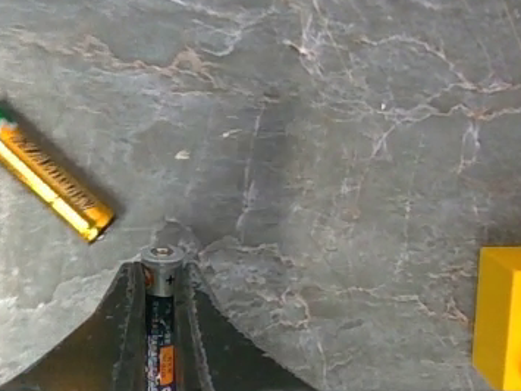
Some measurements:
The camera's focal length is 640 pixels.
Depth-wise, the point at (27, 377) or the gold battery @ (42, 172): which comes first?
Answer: For the point at (27, 377) versus the gold battery @ (42, 172), closer to the camera is the point at (27, 377).
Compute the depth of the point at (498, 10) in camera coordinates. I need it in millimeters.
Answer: The camera is separated from the point at (498, 10) by 155 mm.
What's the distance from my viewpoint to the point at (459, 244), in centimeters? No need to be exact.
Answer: The camera is separated from the point at (459, 244) by 17 cm.
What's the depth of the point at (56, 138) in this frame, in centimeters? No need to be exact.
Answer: The point at (56, 138) lies at roughly 15 cm from the camera.
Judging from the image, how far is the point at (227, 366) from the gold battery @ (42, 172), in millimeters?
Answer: The real-world distance between the point at (227, 366) and the gold battery @ (42, 172) is approximately 83 mm.
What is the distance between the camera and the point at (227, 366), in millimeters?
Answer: The point at (227, 366) lies at roughly 86 mm from the camera.
